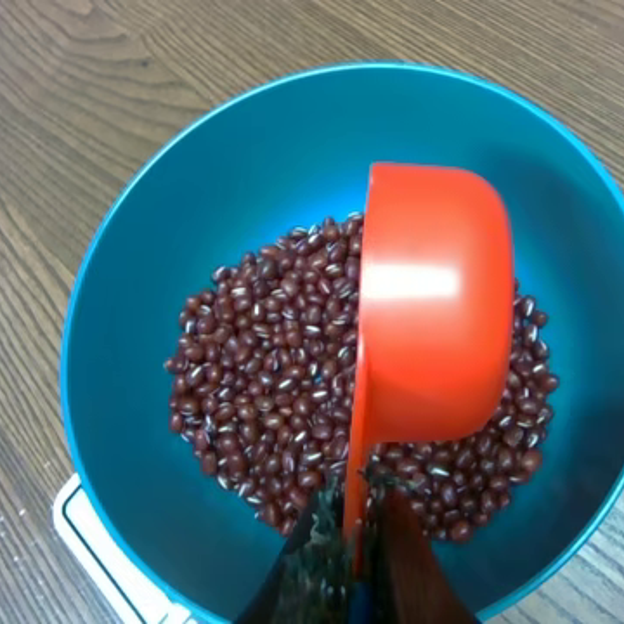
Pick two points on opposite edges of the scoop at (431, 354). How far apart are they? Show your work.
Physical size ≈ 2.9 cm
Edge pixels: (358, 350), (507, 360)
Apparent size = sqrt((507 - 358)^2 + (360 - 350)^2) = 149 px
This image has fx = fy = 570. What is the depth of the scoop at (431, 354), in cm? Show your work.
Distance = focal length * physical size / apparent size = 570 * 2.9 / 149 = 11.1 cm
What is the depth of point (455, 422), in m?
0.111
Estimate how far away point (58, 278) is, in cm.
29.6
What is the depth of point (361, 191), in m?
0.221
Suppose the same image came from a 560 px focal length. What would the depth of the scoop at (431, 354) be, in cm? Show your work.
Distance = focal length * physical size / apparent size = 560 * 2.9 / 149 = 10.9 cm
